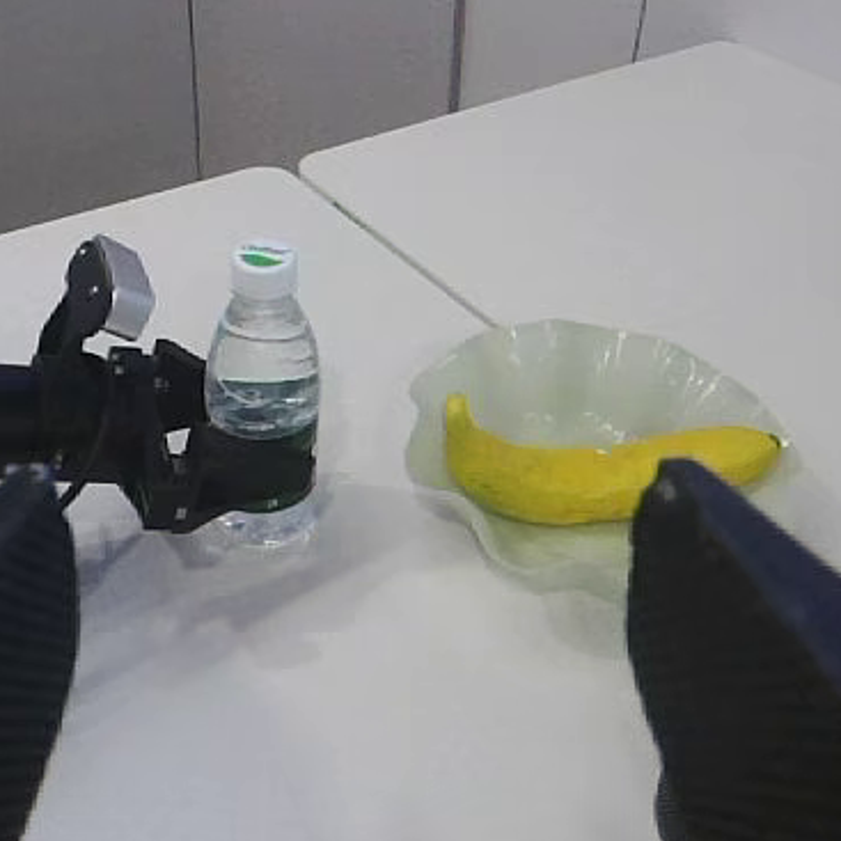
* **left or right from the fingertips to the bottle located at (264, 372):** Left
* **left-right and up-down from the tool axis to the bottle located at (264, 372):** Left: 36 mm and down: 213 mm
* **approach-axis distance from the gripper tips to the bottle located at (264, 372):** 393 mm
